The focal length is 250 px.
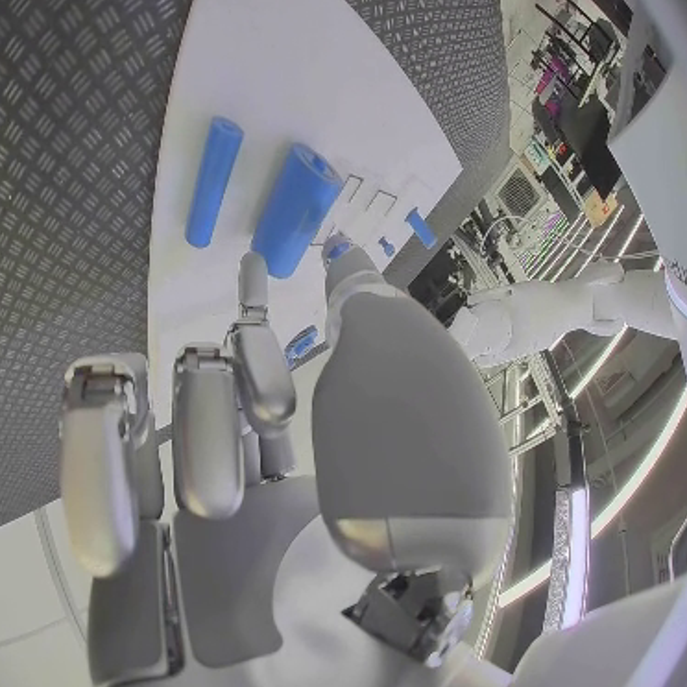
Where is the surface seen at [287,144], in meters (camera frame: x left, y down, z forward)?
(0.028, -0.087, 0.115)

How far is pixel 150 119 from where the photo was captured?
0.198 feet

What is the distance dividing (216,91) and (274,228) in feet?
0.218

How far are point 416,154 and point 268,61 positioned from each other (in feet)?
0.582

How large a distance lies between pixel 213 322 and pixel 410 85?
0.706 feet

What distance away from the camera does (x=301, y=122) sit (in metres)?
0.111

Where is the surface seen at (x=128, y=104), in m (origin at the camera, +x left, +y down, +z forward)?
(0.074, -0.070, 0.050)

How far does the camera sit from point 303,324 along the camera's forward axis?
1.172 ft

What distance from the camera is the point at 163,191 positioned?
0.278 feet

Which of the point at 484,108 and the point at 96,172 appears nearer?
the point at 96,172

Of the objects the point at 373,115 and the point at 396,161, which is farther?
the point at 396,161

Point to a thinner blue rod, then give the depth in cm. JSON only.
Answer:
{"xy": [213, 178], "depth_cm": 8.4}

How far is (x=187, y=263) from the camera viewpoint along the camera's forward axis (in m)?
0.126

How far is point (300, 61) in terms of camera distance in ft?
0.275

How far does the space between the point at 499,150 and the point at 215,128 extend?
55.8 centimetres

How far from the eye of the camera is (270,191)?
5.21 inches

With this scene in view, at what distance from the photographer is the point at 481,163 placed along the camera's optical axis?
14.95 inches

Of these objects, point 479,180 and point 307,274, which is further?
point 479,180
